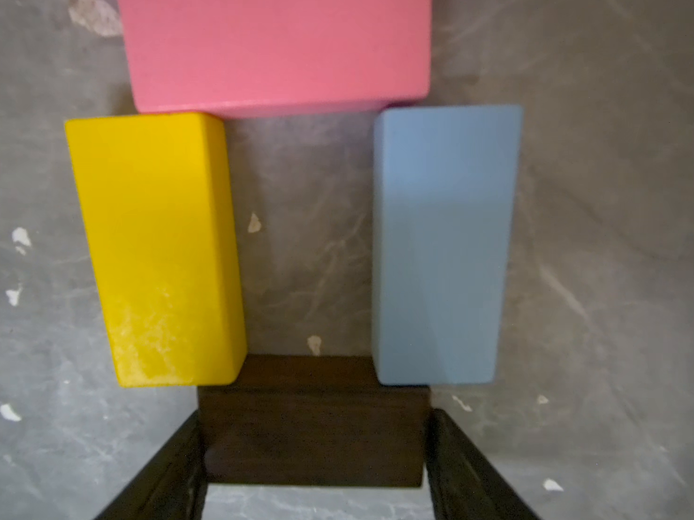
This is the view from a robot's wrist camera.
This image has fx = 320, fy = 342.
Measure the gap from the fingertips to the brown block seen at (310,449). Around 0.012 meters
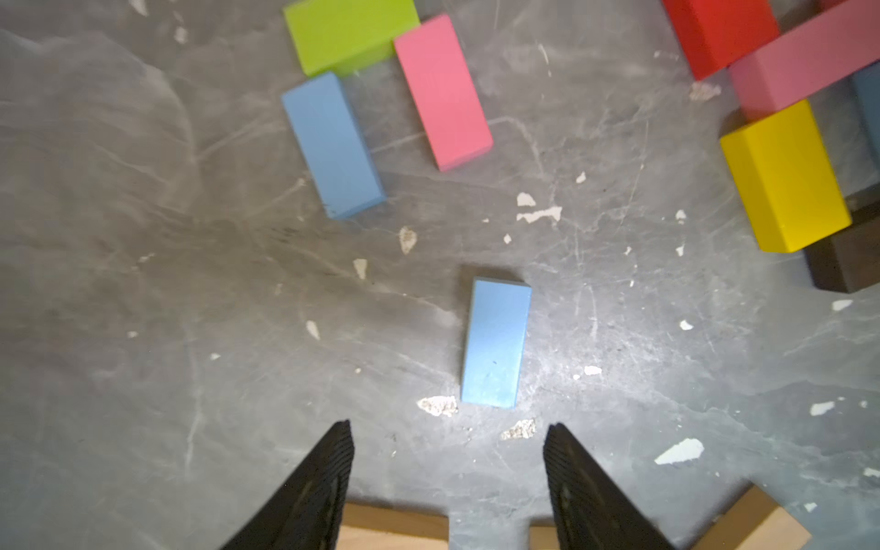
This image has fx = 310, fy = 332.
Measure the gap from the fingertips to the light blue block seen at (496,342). Around 0.068 meters
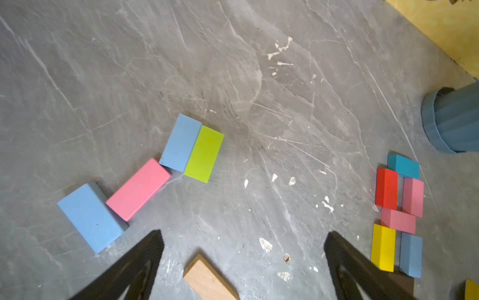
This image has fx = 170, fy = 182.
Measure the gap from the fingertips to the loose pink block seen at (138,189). Around 0.140 meters
